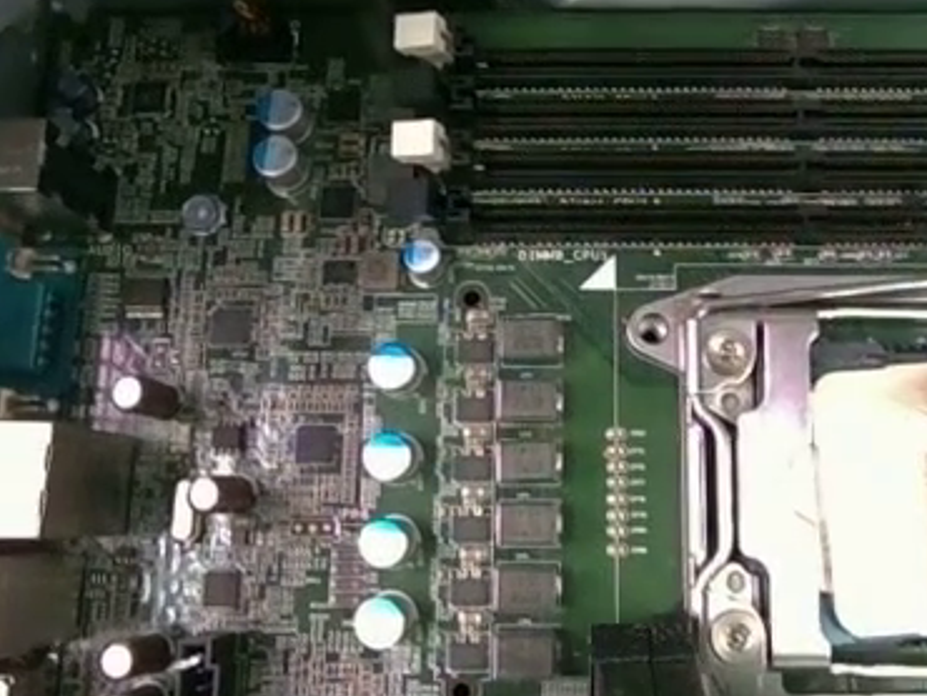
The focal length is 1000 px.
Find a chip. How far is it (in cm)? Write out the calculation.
Position in the image: (532, 339)
Opposite edges: (499, 340), (562, 340)
Span in pixels = 562 − 499 = 63 px
True span ≈ 1.1 cm
Depth = focal length × true span ÷ span in pixels = 1000 × 1.1 ÷ 63 = 17.5 cm
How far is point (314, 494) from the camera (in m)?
0.169
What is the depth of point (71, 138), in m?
0.179
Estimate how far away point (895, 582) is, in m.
0.158
